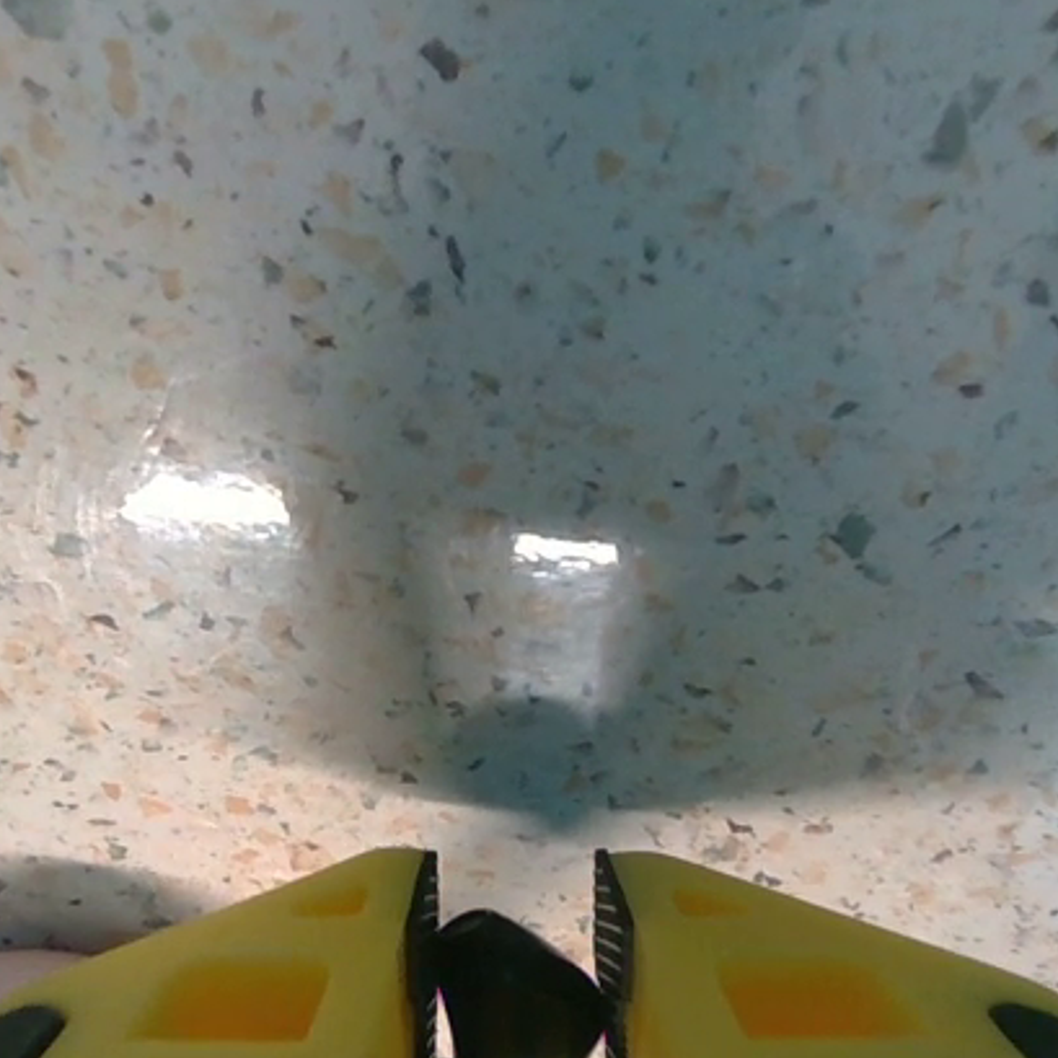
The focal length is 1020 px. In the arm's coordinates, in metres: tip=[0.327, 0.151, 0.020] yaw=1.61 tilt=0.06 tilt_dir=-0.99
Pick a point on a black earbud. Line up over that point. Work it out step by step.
Black earbud: pixel (513, 1017)
Spot straight below the gripper: (518, 898)
Offset right in the image ≈ 0.000 m
Offset up in the image ≈ -0.003 m
Image right, in the arm's axes = (cos(yaw), sin(yaw)) = (cos(1.61), sin(1.61)) = (-0.039, 0.999)
Image up, in the arm's axes = (-sin(yaw), cos(yaw)) = (-0.999, -0.039)
Move = offset right · image right + offset up · image up = 0.000 · (-0.039, 0.999) + (-0.003) · (-0.999, -0.039) = (0.003, 0.000) m
Goal = tip + move = (0.327, 0.151) + (0.003, 0.000) = (0.330, 0.151) m
Length of the move = √(0.003² + 0.000²) = 0.003 m
Lined up before the move (within 0.02 m)? 0.003 < 0.02, so yes
